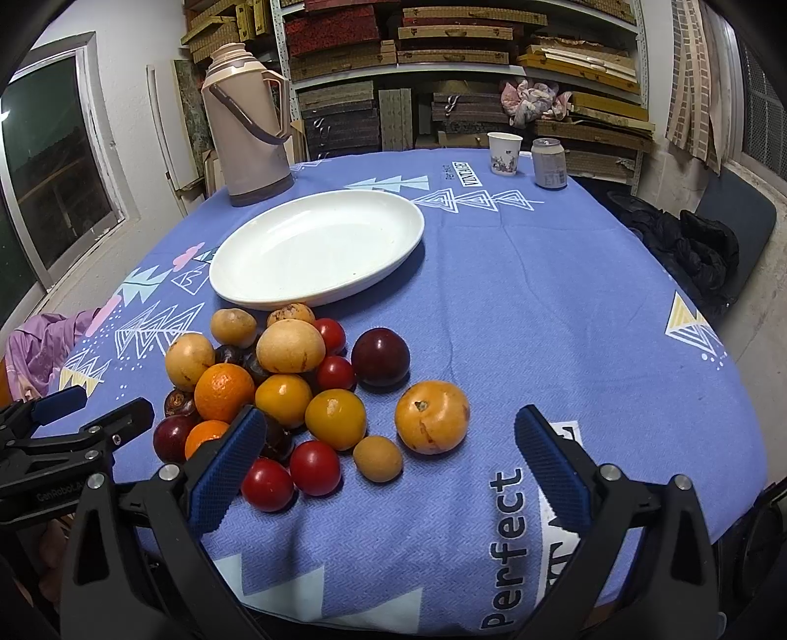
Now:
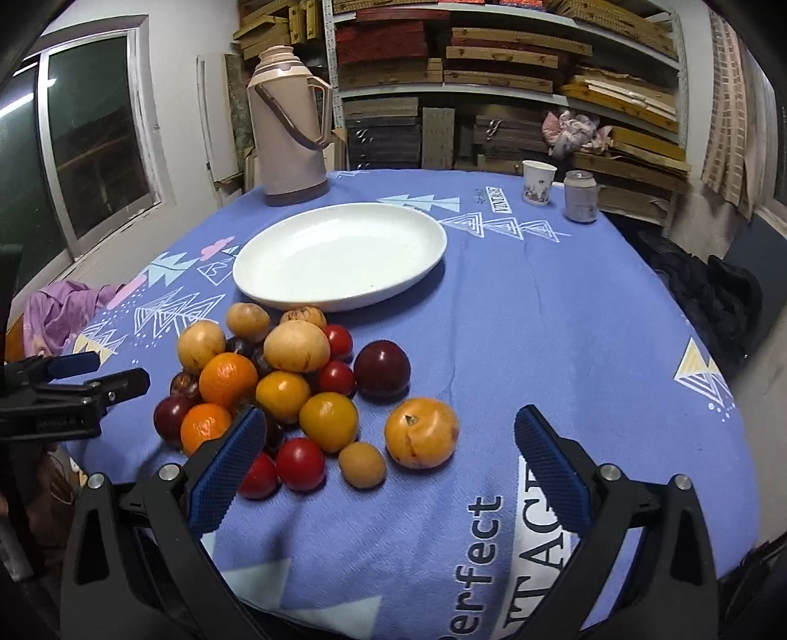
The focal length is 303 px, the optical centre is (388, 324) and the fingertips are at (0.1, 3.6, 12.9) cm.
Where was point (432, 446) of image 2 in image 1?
[448, 429]
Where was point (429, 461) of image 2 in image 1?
[446, 444]
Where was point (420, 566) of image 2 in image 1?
[455, 551]
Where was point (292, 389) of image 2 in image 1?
[292, 391]
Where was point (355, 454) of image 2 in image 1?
[370, 448]
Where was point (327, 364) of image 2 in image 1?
[324, 360]
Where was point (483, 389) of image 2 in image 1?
[484, 363]
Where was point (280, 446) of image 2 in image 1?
[291, 453]
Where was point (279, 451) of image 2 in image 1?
[291, 458]
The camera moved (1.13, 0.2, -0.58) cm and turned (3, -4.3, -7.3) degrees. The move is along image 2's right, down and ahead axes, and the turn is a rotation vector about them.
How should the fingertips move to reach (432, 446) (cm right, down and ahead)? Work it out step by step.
Same point in image 1: (448, 429)
Lens distortion: small
Without the rotation = (448, 429) rotated by (-3, 4.3, 7.3) degrees = (458, 458)
Shift in x = 458 - 432 = 26 px
Pixels from centre = 458 - 388 = 70 px
Depth = (focal length * move right - pixels from centre * move ahead) / shift = (303 * 1.13 - 70 * (-0.58)) / 26 = (342.39 - (-40.6)) / 26 = 382.99 / 26 = 14.7 cm
Right of the camera ≈ 2.3 cm
Down from the camera ≈ 6.4 cm
From the fingertips = (right, down, depth) - fingertips = (2.3, 6.4, 14.7) - (0.1, 3.6, 12.9) = (2.2, 2.8, 1.8) cm
Between the fingers? no
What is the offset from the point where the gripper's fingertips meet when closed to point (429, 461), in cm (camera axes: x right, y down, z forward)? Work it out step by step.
Same point in image 1: (446, 444)
Lens distortion: small
Without the rotation = (446, 444) rotated by (-3, 4.3, 7.3) degrees = (454, 473)
Shift in x = 454 - 429 = 25 px
Pixels from centre = 454 - 388 = 66 px
Depth = (focal length * move right - pixels from centre * move ahead) / shift = (303 * 1.13 - 66 * (-0.58)) / 25 = (342.39 - (-38.28)) / 25 = 380.67 / 25 = 15.2 cm
Right of the camera ≈ 2.2 cm
Down from the camera ≈ 7.5 cm
From the fingertips = (right, down, depth) - fingertips = (2.2, 7.5, 15.2) - (0.1, 3.6, 12.9) = (2.1, 3.9, 2.3) cm
Between the fingers? no
